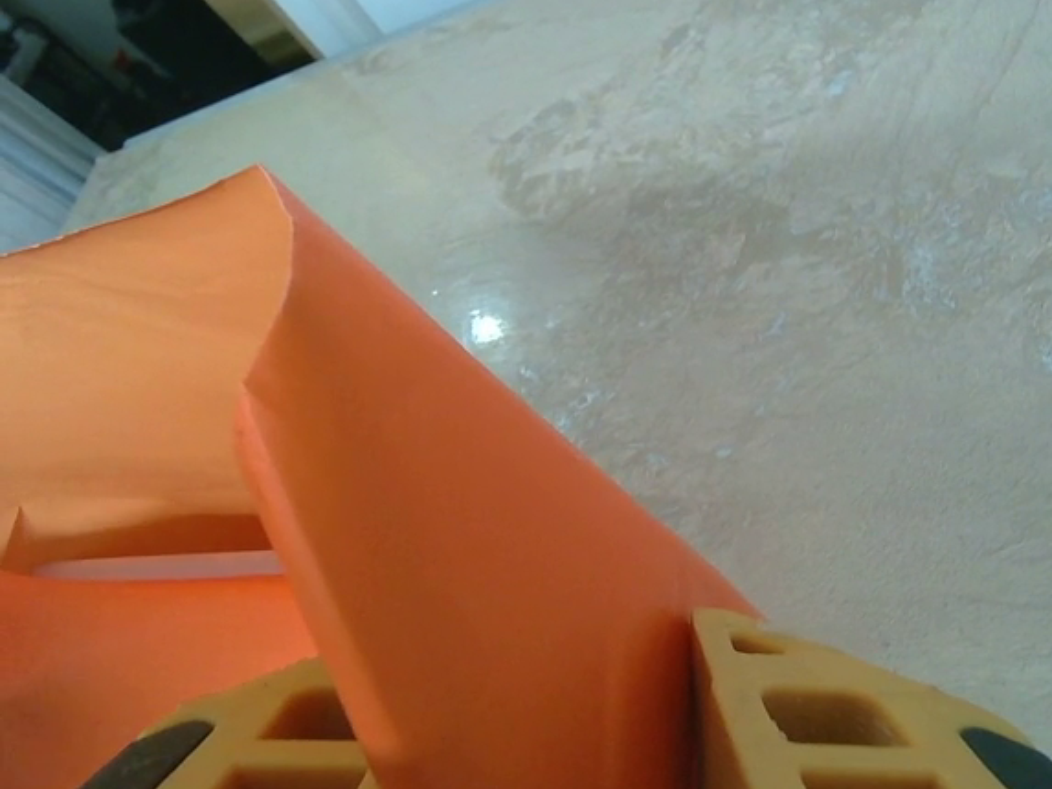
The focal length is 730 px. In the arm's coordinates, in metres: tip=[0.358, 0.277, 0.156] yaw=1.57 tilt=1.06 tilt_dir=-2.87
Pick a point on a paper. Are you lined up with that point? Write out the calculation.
Paper: pixel (461, 556)
Going straight down, the gripper lands at: (588, 645)
Error right in the image ≈ 0.003 m
Error up in the image ≈ 0.003 m
Image right, in the arm's axes = (cos(yaw), sin(yaw)) = (cos(1.57), sin(1.57)) = (0.001, 1.000)
Image up, in the arm's axes = (-sin(yaw), cos(yaw)) = (-1.000, 0.001)
Move = error right × image right + error up × image up = 0.003 × (0.001, 1.000) + 0.003 × (-1.000, 0.001) = (-0.003, 0.003) m
Target = tip + move = (0.358, 0.277) + (-0.003, 0.003) = (0.355, 0.280) m
Distance to move = √((-0.003)² + 0.003²) = 0.004 m
Lined up (within 0.02 m)? 0.004 < 0.02, so yes
